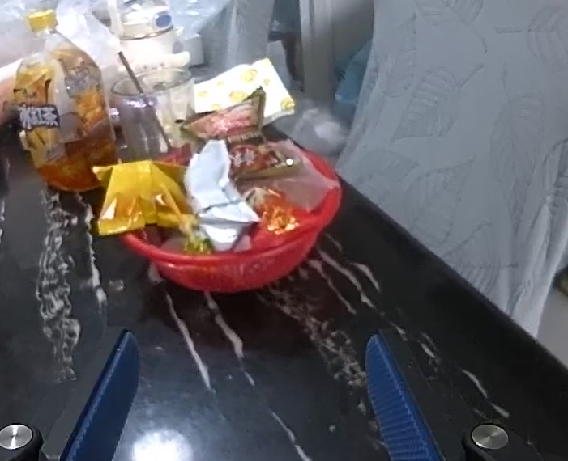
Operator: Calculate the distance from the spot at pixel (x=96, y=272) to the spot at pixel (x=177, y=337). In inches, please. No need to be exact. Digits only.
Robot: 4
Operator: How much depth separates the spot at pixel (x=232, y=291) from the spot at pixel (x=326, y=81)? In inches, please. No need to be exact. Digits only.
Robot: 73
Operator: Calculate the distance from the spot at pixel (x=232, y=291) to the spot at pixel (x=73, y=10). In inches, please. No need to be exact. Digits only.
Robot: 19
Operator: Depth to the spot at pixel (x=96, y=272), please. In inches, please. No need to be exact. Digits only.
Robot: 16
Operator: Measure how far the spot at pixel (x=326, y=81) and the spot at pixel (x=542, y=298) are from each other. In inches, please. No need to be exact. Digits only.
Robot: 72
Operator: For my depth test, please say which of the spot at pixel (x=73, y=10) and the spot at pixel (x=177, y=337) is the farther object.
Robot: spot at pixel (x=73, y=10)
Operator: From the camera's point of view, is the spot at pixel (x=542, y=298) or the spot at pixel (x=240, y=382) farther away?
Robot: spot at pixel (x=542, y=298)
